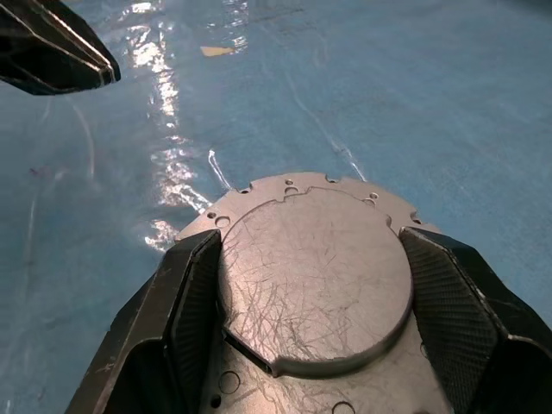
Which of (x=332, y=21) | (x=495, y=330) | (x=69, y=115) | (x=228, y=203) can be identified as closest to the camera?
(x=495, y=330)

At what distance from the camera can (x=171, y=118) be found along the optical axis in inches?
8.69

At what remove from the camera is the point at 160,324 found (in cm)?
6.2

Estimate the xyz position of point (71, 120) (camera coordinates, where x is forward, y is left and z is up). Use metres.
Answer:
(0.232, 0.137, 0.062)

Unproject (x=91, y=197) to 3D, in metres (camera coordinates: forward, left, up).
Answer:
(0.176, 0.093, 0.006)

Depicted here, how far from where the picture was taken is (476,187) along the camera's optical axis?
0.153m

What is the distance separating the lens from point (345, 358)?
2.92 inches

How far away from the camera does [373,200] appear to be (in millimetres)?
115

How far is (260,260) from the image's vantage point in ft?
0.311

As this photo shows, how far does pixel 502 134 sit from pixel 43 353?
22.5 cm

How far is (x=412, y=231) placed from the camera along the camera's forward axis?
0.315 ft

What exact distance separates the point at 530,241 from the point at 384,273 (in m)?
0.084

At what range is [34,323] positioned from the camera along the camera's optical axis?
130mm

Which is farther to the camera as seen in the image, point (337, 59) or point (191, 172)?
point (337, 59)

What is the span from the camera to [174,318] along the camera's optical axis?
2.55 inches

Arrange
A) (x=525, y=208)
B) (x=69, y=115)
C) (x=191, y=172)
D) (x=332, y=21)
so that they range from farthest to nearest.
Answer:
(x=332, y=21)
(x=69, y=115)
(x=191, y=172)
(x=525, y=208)

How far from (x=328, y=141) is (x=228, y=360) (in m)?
0.136

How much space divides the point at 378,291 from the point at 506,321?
0.098ft

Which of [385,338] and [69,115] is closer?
[385,338]

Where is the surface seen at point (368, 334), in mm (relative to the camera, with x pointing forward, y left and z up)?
(78, -22, -28)

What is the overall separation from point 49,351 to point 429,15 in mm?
335

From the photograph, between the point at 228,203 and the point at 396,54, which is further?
the point at 396,54

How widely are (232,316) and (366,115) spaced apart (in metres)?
0.155
